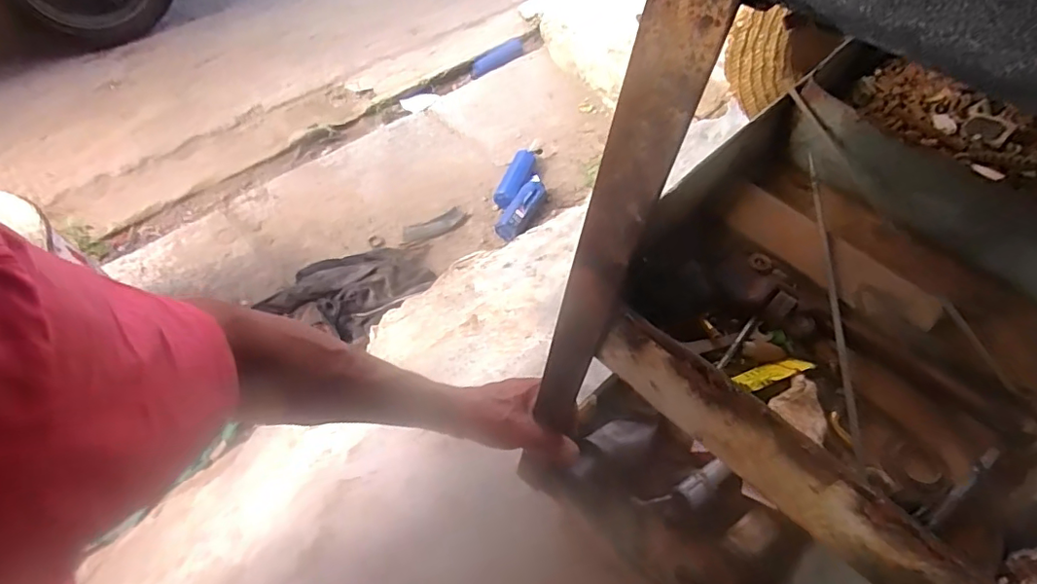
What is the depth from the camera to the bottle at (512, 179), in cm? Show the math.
Edge pixels: (532, 151), (497, 207)
Physical span parallel to the image plane ≈ 18.0 cm
Apparent span = √((532 - 497)² + (207 - 151)²) = 66 px
Focal length ≈ 550 px
Depth = focal length × physical span / apparent span = 550 × 18.0 / 66 = 150.0 cm
